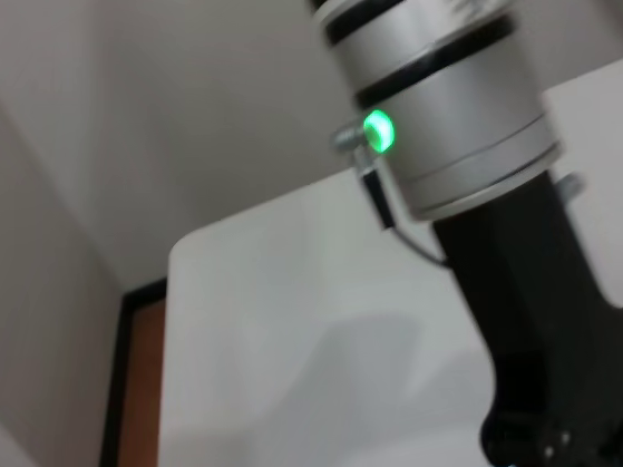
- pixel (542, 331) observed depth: 26.2 cm
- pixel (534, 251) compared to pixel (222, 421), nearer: Pixel (534, 251)
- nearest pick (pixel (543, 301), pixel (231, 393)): Pixel (543, 301)
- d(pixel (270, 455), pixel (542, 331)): 24.5 cm
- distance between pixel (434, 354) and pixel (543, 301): 21.2 cm
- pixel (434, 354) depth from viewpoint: 46.3 cm
